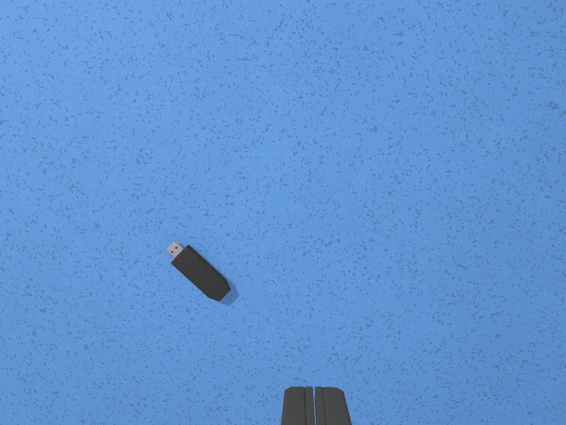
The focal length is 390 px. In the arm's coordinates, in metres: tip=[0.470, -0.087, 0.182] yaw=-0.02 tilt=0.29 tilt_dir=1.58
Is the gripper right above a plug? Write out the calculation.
Plug: at (199, 271)
Where the gripper would land: (303, 288)
Offset right in the image ≈ -0.062 m
Offset up in the image ≈ 0.011 m
Image right, in the arm's axes = (cos(yaw), sin(yaw)) = (cos(-0.02), sin(-0.02)) = (1.000, -0.020)
Image up, in the arm's axes = (-sin(yaw), cos(yaw)) = (0.020, 1.000)
Move = offset right * image right + offset up * image up = -0.062 * (1.000, -0.020) + 0.011 * (0.020, 1.000) = (-0.062, 0.012) m
Target = tip + move = (0.470, -0.087) + (-0.062, 0.012) = (0.408, -0.075) m
Distance to move = sqrt((-0.062)^2 + 0.012^2) = 0.063 m
Lined up (within 0.02 m)? 0.063 >= 0.02, so no
